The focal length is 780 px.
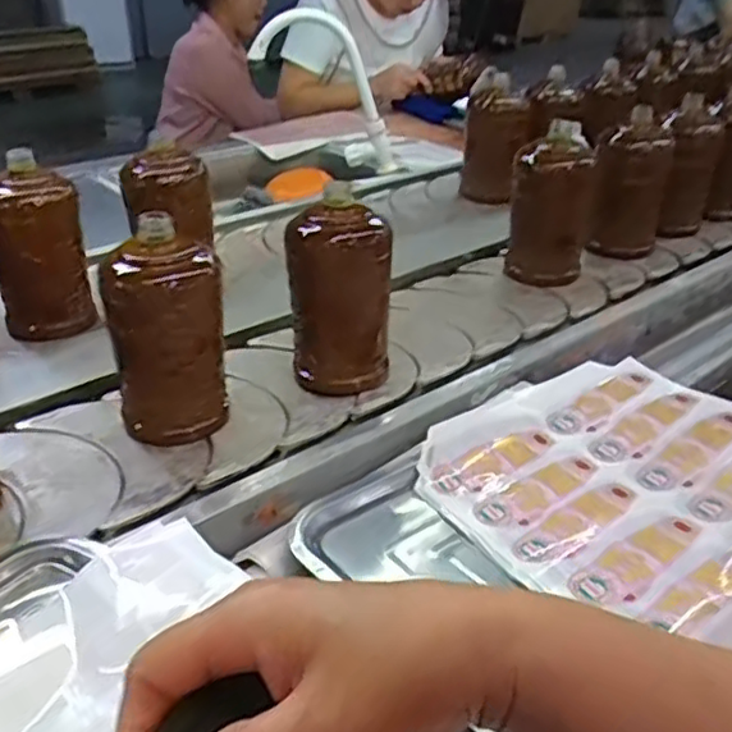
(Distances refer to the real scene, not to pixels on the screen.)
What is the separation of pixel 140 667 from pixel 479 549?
358 millimetres

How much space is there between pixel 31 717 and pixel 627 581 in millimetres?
374

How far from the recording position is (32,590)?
463 millimetres

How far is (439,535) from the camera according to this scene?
22.83 inches

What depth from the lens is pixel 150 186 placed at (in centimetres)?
84.0

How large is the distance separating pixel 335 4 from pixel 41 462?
60.87 inches

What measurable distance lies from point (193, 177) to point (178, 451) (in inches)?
13.29

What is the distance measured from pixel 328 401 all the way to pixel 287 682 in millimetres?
480

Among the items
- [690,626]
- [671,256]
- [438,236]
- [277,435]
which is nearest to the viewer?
[690,626]

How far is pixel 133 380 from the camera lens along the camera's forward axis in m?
0.635

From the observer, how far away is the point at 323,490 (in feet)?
2.035

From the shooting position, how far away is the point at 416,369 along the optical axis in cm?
77.2

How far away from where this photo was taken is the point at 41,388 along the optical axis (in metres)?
0.701

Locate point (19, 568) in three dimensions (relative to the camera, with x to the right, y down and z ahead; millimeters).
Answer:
(-210, 123, 475)

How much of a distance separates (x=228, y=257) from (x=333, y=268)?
401mm

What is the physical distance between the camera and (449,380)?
0.752 meters

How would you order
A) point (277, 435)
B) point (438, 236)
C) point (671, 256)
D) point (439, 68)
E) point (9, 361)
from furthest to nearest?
point (439, 68), point (438, 236), point (671, 256), point (9, 361), point (277, 435)

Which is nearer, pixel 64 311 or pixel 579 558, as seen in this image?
pixel 579 558

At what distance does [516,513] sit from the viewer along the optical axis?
1.993 feet

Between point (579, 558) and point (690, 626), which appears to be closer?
point (690, 626)

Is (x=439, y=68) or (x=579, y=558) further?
(x=439, y=68)

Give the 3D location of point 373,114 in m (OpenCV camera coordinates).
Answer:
(0.013, -0.456, 1.421)

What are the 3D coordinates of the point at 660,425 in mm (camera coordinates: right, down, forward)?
(263, 53, 699)
